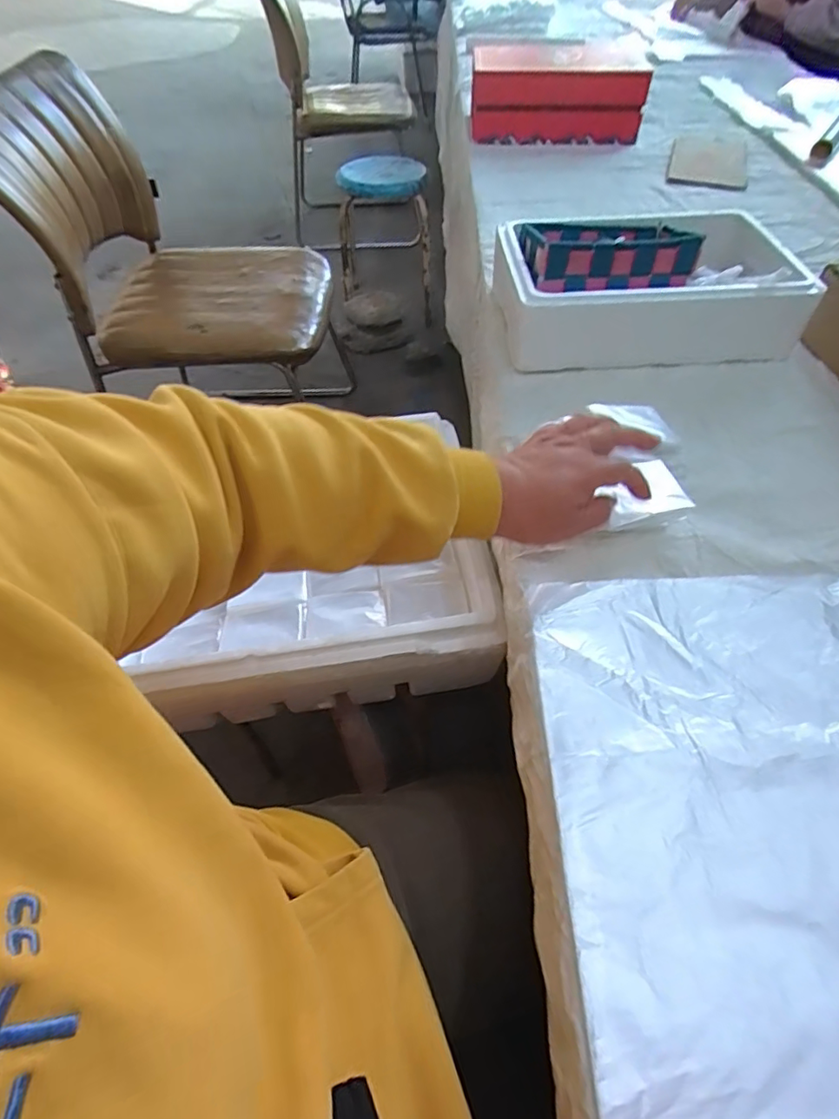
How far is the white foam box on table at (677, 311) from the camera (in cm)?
63.0
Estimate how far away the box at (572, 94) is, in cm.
104.7
